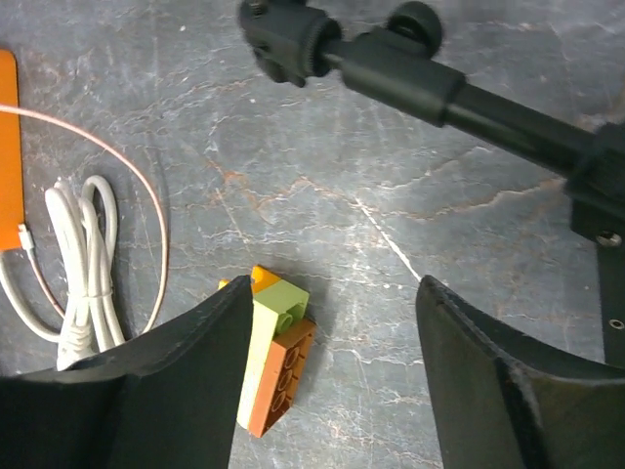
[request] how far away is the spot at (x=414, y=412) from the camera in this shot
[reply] 0.220 m.
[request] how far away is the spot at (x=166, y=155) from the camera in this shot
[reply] 0.271 m.
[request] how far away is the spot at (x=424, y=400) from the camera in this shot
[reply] 0.216 m.
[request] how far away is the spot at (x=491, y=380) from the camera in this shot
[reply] 0.075 m.
